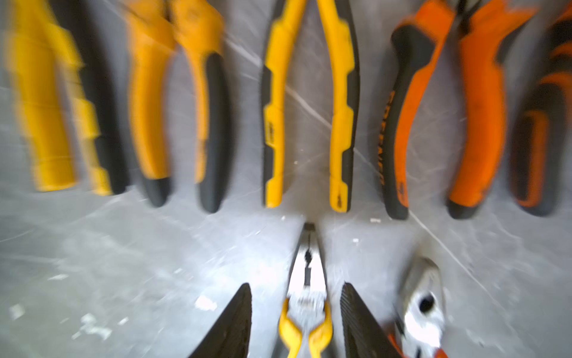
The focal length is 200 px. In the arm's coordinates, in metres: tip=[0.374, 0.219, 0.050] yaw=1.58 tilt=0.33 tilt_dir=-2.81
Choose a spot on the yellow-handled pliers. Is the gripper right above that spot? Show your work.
Yellow-handled pliers: pixel (336, 20)
Going straight down, the gripper lands at: (298, 259)
Offset right in the image ≈ 0.018 m
Offset up in the image ≈ 0.120 m
Image right, in the arm's axes = (cos(yaw), sin(yaw)) = (cos(1.58), sin(1.58)) = (-0.009, 1.000)
Image up, in the arm's axes = (-sin(yaw), cos(yaw)) = (-1.000, -0.009)
Move = offset right * image right + offset up * image up = 0.018 * (-0.009, 1.000) + 0.120 * (-1.000, -0.009) = (-0.120, 0.017) m
Goal = tip + move = (0.374, 0.219) + (-0.120, 0.017) = (0.254, 0.236) m
Distance to move = sqrt((-0.120)^2 + 0.017^2) = 0.121 m
Lined up (within 0.02 m)? 0.121 >= 0.02, so no
